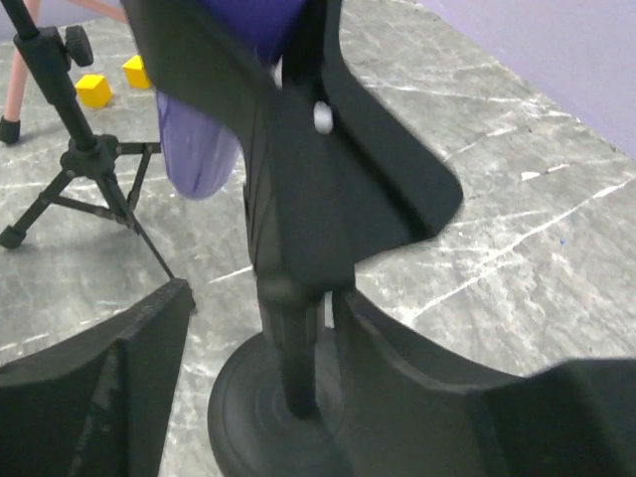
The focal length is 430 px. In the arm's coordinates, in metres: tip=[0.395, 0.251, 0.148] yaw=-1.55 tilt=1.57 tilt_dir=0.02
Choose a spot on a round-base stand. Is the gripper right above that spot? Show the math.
Round-base stand: at (268, 444)
Going straight down, the gripper lands at: (258, 290)
Offset right in the image ≈ -0.006 m (as if seen from straight overhead; perspective puts the point's pixel right of the landing spot)
Offset up in the image ≈ -0.017 m
Image right, in the arm's axes = (cos(yaw), sin(yaw)) = (cos(-1.55), sin(-1.55)) = (0.021, -1.000)
Image up, in the arm's axes = (-sin(yaw), cos(yaw)) = (1.000, 0.021)
Move = offset right × image right + offset up × image up = -0.006 × (0.021, -1.000) + (-0.017) × (1.000, 0.021) = (-0.017, 0.006) m
Goal = tip + move = (0.395, 0.251) + (-0.017, 0.006) = (0.378, 0.257) m
Length of the move = √((-0.017)² + 0.006²) = 0.018 m
Lined up (within 0.02 m)? 0.018 < 0.02, so yes
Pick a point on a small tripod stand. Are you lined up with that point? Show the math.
Small tripod stand: at (86, 161)
Going straight down, the gripper lands at: (258, 290)
Offset right in the image ≈ -0.126 m
Offset up in the image ≈ 0.144 m
Image right, in the arm's axes = (cos(yaw), sin(yaw)) = (cos(-1.55), sin(-1.55)) = (0.021, -1.000)
Image up, in the arm's axes = (-sin(yaw), cos(yaw)) = (1.000, 0.021)
Move = offset right × image right + offset up × image up = -0.126 × (0.021, -1.000) + 0.144 × (1.000, 0.021) = (0.141, 0.129) m
Goal = tip + move = (0.395, 0.251) + (0.141, 0.129) = (0.536, 0.380) m
Length of the move = √(0.141² + 0.129²) = 0.191 m
Lined up (within 0.02 m)? 0.191 ≥ 0.02, so no
